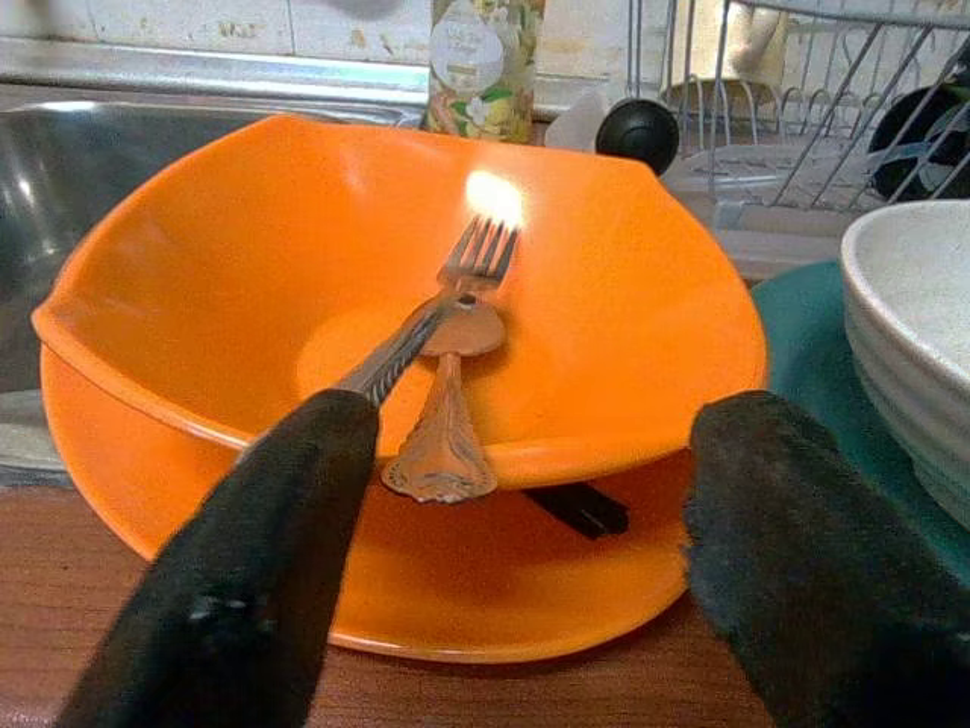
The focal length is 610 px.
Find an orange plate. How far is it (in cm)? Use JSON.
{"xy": [658, 329], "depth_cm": 19.6}
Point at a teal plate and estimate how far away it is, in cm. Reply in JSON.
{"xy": [799, 304], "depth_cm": 23.8}
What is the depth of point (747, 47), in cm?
41.4
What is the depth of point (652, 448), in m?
0.127
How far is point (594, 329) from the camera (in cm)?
22.1
